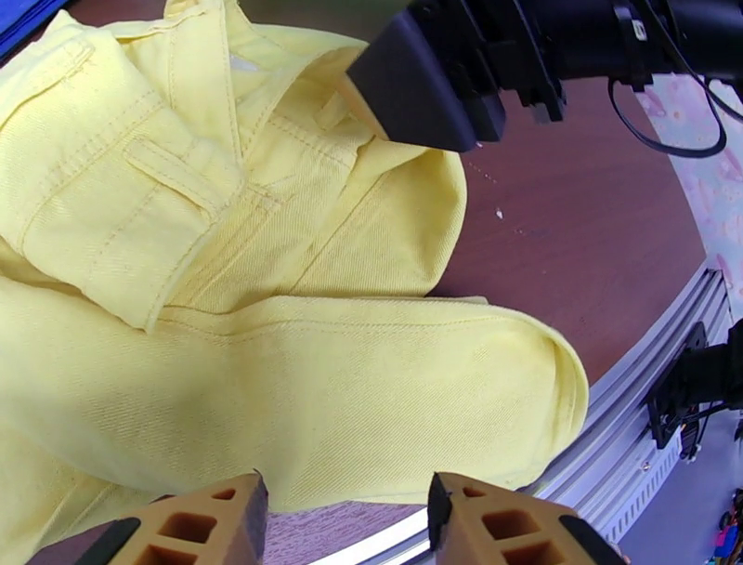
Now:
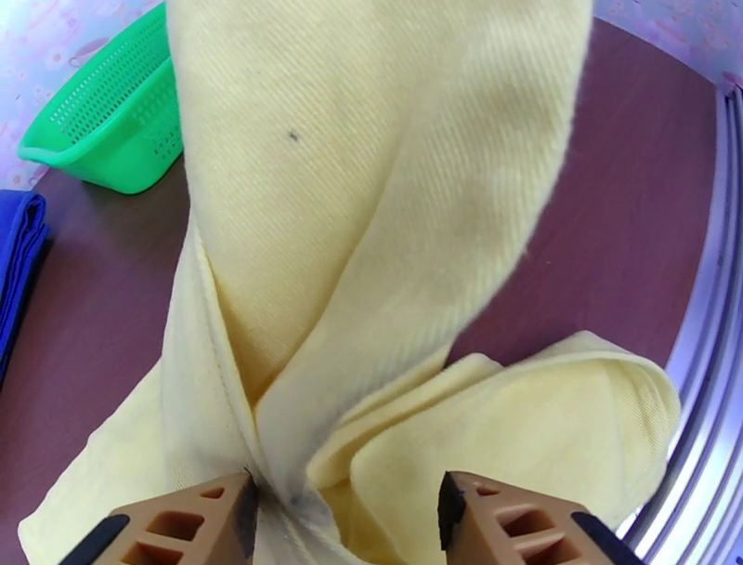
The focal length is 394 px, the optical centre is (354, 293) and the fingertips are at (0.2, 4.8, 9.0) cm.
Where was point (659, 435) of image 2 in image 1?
[560, 438]
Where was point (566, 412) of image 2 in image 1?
[520, 379]
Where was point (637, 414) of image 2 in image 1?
[552, 416]
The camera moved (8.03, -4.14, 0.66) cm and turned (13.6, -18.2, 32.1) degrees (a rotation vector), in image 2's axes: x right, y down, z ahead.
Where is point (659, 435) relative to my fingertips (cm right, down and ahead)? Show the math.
Match in image 1: (560, 438)
Lens distortion: too large to triangulate
Depth by eye ≈ 13.5 cm
Right of the camera ≈ 15.2 cm
Down from the camera ≈ 7.0 cm
Offset = (right, down, depth) - fingertips = (15.2, 7.0, 13.5) - (0.2, 4.8, 9.0) = (15.0, 2.2, 4.5) cm
Between the fingers? no
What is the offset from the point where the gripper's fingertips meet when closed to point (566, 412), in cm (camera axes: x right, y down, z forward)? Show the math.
Match in image 1: (520, 379)
Lens distortion: small
With the camera's turn undone = (520, 379) rotated by (-13.6, 18.2, -32.1) degrees = (768, 334)
Disparity in x = 768 - 566 = 202 px
Pixels from centre = 768 - 354 = 414 px
Depth = (focal length * move right - pixels from centre * move ahead) / disparity = (394 * 8.03 - 414 * 0.66) / 202 = (3163.82 - 273.24) / 202 = 2890.58 / 202 = 14.3 cm
Right of the camera ≈ 9.1 cm
Down from the camera ≈ 5.1 cm
Offset = (right, down, depth) - fingertips = (9.1, 5.1, 14.3) - (0.2, 4.8, 9.0) = (8.9, 0.3, 5.3) cm
Between the fingers? no
